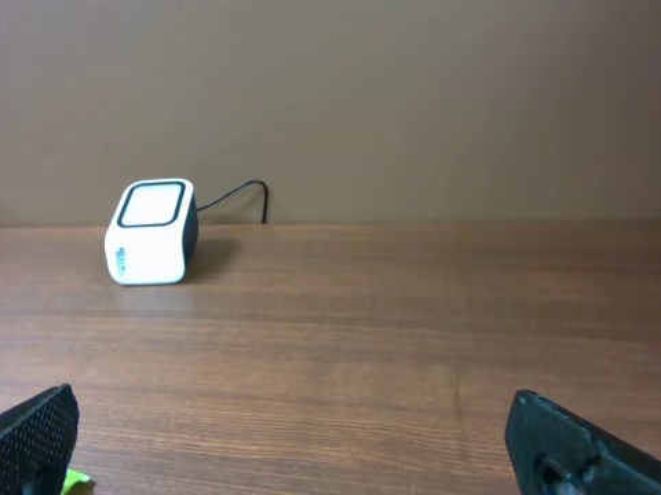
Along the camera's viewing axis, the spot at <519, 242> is 55 cm out.
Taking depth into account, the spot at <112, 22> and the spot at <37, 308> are 35 cm apart.
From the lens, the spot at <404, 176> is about 59 cm away.
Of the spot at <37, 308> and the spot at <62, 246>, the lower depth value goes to the spot at <37, 308>.
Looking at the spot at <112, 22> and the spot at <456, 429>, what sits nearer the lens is the spot at <456, 429>.
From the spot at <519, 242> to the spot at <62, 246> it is 60 cm.
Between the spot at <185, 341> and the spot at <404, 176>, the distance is 35 cm.
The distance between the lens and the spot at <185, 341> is 40 cm.
